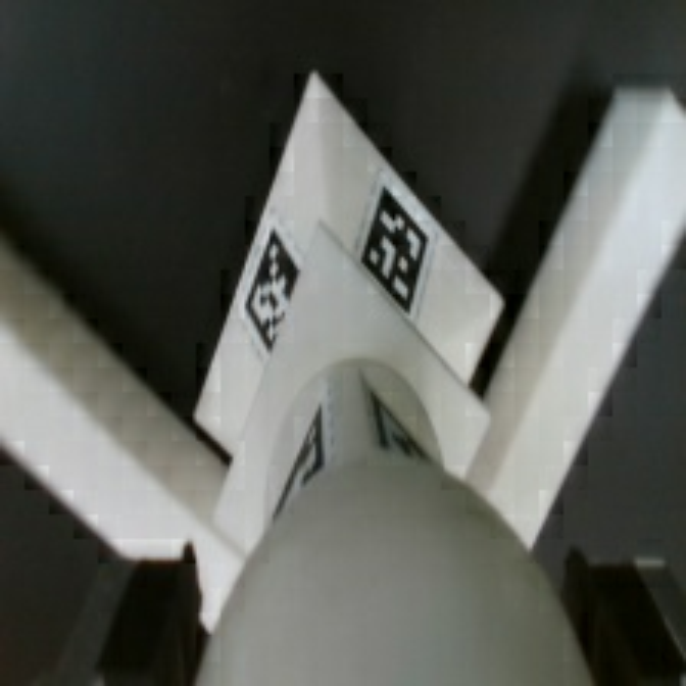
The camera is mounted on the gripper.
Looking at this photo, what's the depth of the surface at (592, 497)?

Roughly 207mm

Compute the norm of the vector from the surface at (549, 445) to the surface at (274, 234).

Roughly 106mm

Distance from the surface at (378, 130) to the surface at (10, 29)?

Roughly 134mm

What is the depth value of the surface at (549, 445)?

Roughly 169mm

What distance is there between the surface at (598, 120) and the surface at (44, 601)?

Roughly 252mm

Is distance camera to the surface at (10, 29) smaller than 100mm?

Nope

